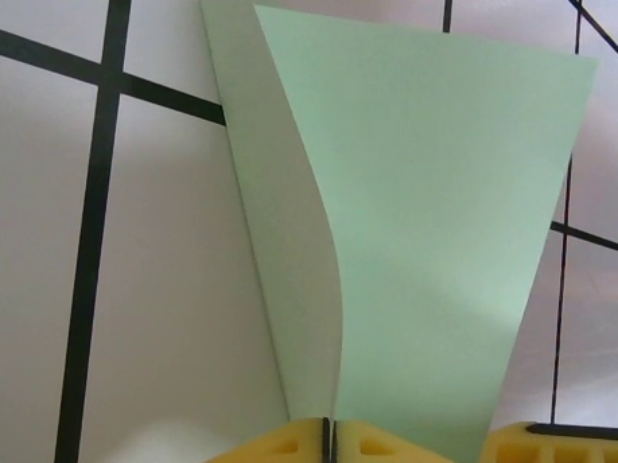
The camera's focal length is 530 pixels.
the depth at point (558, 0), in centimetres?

22.3 cm

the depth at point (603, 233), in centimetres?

26.0 cm

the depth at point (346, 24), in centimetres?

12.3 cm

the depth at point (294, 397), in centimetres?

12.0 cm

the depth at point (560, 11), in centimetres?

22.5 cm

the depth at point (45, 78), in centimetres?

8.9 cm

